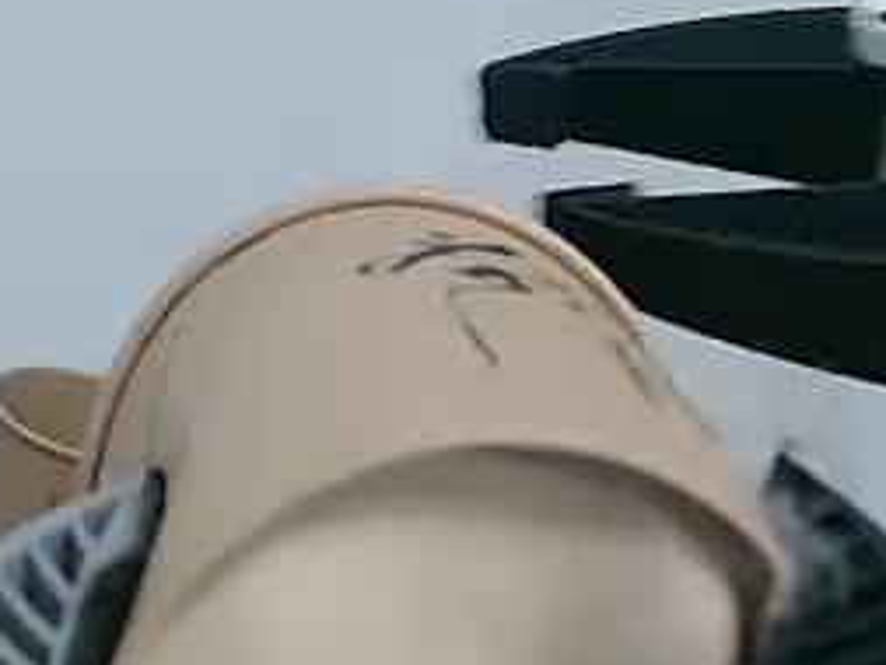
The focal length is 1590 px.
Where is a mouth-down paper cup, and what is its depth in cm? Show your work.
Position in the image: (464, 575)
Edges: (131, 630), (754, 630)
Size in pixels = 754 - 131 = 623 px
True size ≈ 3.8 cm
Depth = focal length · true size / size in pixels = 1590 · 3.8 / 623 = 9.7 cm
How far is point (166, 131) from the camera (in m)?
0.782
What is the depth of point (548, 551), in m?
0.098
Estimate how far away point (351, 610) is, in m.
0.097
